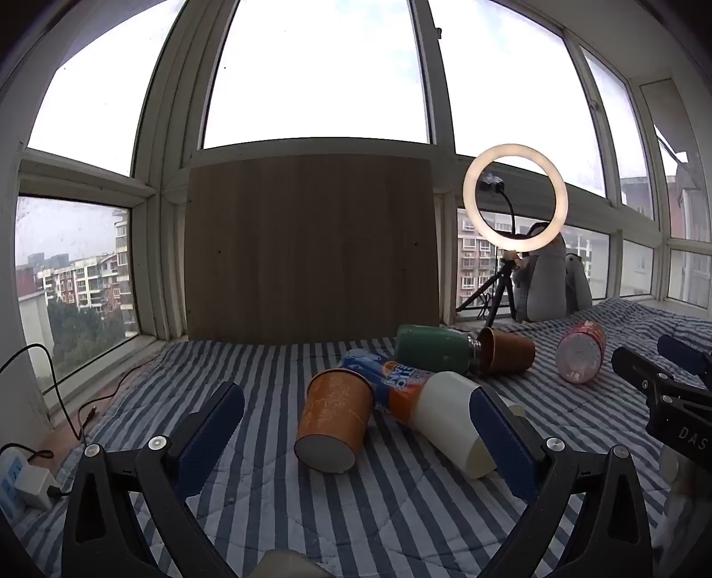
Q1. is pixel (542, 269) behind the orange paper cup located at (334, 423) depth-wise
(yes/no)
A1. Yes

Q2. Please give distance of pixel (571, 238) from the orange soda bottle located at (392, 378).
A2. About 96.4 cm, straight-line.

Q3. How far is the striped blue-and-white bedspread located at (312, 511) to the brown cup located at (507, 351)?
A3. About 33.4 cm, straight-line.

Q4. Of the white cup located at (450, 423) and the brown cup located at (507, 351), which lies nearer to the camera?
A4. Closer: the white cup

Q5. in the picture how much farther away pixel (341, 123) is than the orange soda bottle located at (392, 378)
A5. Looks like 29.6 cm.

